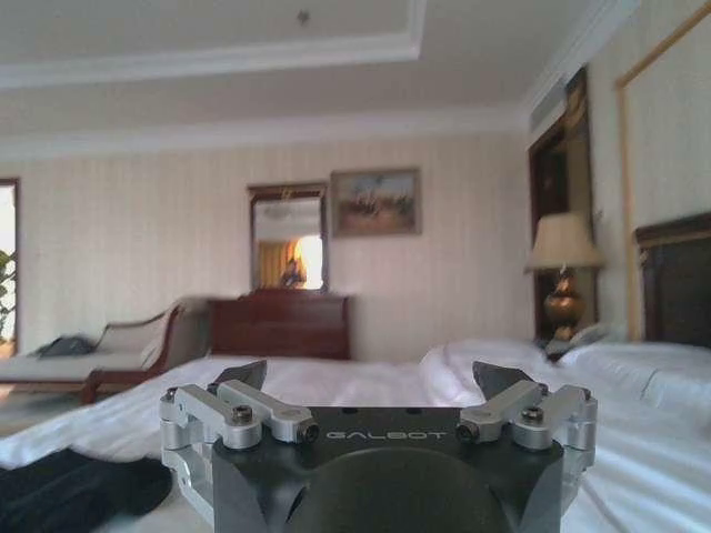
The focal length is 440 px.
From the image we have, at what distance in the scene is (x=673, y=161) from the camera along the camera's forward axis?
6.069 ft

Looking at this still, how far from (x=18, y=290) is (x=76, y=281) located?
0.597 m

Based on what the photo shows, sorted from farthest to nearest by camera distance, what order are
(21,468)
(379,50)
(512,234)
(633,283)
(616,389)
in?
(512,234), (379,50), (633,283), (616,389), (21,468)

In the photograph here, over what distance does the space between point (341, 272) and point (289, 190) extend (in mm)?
879

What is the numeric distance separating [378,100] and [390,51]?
0.688m

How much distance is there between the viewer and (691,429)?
3.470 feet

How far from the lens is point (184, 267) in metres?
4.042

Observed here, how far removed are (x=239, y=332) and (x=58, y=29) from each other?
2.364 m

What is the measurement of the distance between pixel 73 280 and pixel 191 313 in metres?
1.619

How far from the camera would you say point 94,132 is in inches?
161.63

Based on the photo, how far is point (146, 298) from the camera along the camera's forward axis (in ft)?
13.328

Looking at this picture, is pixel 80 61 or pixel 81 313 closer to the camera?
pixel 80 61

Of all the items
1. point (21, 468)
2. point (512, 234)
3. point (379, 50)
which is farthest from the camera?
point (512, 234)

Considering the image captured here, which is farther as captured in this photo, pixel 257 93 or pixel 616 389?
pixel 257 93

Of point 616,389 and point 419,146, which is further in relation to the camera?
point 419,146

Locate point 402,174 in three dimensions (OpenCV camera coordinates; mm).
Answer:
(464, -846, 3884)

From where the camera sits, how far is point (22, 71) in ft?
10.319

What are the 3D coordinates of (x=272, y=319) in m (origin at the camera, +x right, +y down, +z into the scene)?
(-0.623, 0.397, 3.483)

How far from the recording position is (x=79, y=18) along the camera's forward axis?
2601mm

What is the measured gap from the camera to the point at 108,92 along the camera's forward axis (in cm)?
331.1

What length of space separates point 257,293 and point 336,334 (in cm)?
90.0

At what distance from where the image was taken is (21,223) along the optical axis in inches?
164.58

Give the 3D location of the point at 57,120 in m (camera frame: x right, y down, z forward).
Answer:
(-2.599, -1.324, 3.817)
